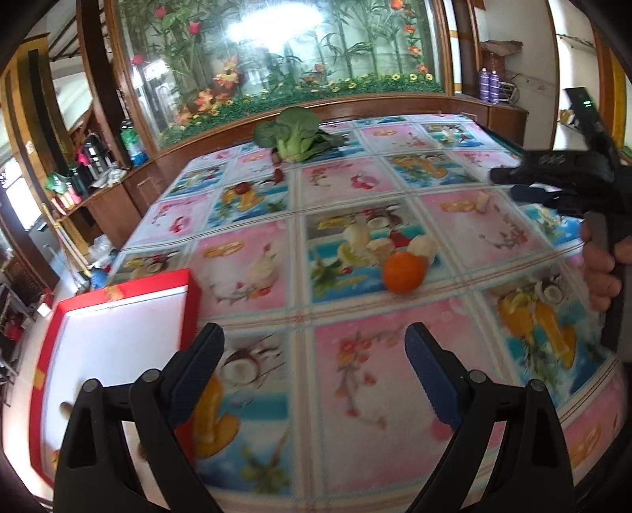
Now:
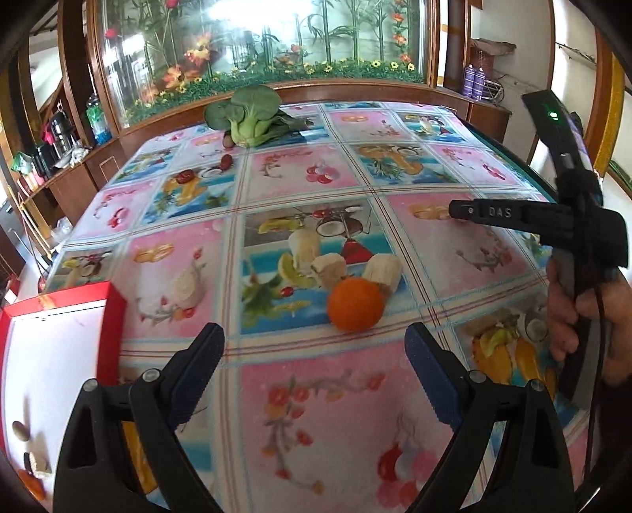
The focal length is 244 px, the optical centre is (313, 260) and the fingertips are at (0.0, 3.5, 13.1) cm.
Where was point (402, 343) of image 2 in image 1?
[440, 304]
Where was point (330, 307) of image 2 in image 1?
[385, 274]
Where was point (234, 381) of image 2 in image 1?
[310, 338]
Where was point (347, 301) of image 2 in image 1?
[398, 268]
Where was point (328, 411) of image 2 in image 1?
[388, 355]
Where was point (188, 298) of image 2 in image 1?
[265, 280]
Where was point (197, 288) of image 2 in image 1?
[271, 272]
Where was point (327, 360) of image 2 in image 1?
[384, 317]
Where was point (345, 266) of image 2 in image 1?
[392, 248]
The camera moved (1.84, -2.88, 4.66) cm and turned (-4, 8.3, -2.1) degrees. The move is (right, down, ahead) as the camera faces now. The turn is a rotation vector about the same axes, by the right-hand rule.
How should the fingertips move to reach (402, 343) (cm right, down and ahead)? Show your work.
In image 1: (440, 304)
Lens distortion: large, but it has little effect on this depth
Corrected for the turn = (440, 304) rotated by (4, -8.3, 2.1) degrees = (396, 288)
Parallax in y = 288 - 343 = -55 px
Pixels from centre = 288 - 260 = 28 px
Depth = (focal length * move down - pixels from centre * move ahead) / parallax = (244 * (-2.88) - 28 * 4.66) / (-55) = (-702.72 - 130.48) / (-55) = -833.2 / (-55) = 15.1 cm
Right of the camera ≈ 6.0 cm
Down from the camera ≈ 5.7 cm
Offset = (right, down, depth) - fingertips = (6.0, 5.7, 15.1) - (0.0, 3.5, 13.1) = (6.0, 2.2, 2.0) cm
Between the fingers? no
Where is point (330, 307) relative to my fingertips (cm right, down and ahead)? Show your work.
In image 1: (385, 274)
Lens distortion: small
Corrected for the turn = (385, 274) rotated by (4, -8.3, 2.1) degrees = (348, 259)
Parallax in y = 259 - 307 = -48 px
Pixels from centre = 259 - 260 = -1 px
Depth = (focal length * move down - pixels from centre * move ahead) / parallax = (244 * (-2.88) - (-1) * 4.66) / (-48) = (-702.72 - (-4.66)) / (-48) = -698.06 / (-48) = 14.5 cm
Right of the camera = (x - centre x) * depth / focal length = (330 - 313) * 14.5 / 244 = 1.0 cm
Down from the camera = (y - centre y) * depth / focal length = (307 - 260) * 14.5 / 244 = 2.8 cm
Offset = (right, down, depth) - fingertips = (1.0, 2.8, 14.5) - (0.0, 3.5, 13.1) = (1.0, -0.7, 1.4) cm
Between the fingers? no
